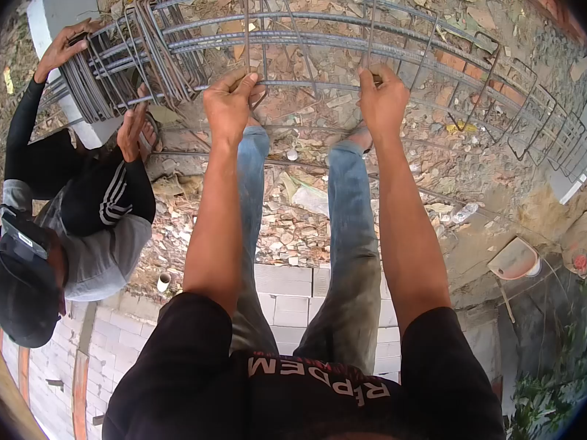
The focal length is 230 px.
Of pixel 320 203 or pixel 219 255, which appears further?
pixel 320 203

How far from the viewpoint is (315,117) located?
0.660 metres

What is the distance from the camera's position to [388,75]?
0.923ft

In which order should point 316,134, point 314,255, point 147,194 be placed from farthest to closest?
point 314,255, point 316,134, point 147,194

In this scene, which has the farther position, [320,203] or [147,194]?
[320,203]

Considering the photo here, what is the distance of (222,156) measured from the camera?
30.4 centimetres

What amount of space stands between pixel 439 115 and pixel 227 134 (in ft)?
2.284

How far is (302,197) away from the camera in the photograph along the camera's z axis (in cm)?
97.0

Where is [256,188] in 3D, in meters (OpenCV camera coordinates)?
(-0.093, -0.078, 0.555)

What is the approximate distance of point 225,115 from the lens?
0.294 metres

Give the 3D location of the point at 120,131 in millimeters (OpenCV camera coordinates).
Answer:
(-409, -208, 389)

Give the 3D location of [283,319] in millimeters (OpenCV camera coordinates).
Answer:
(-54, 579, 1224)

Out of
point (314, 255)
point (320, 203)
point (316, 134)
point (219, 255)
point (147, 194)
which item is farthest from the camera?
point (314, 255)

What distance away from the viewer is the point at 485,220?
37.40 inches

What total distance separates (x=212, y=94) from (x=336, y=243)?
43.3 centimetres

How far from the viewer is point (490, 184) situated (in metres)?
0.773

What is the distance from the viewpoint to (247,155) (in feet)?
1.905

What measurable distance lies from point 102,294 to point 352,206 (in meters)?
0.689

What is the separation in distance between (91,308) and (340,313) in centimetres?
330.3

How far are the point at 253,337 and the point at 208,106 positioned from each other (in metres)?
0.417

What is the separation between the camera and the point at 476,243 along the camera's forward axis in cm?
111.2

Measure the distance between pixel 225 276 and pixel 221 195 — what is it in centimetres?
11.5
